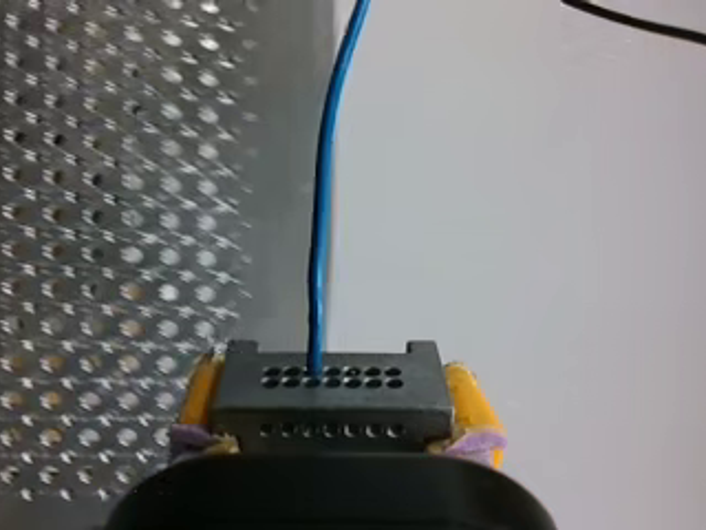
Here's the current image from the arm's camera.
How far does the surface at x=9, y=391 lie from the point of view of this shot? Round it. Approximately 35 cm
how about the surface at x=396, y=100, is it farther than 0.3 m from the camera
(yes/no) Yes
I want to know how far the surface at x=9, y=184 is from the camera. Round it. Approximately 35 cm
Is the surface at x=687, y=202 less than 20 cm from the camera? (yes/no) No
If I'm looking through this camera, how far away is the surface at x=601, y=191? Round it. Approximately 44 cm
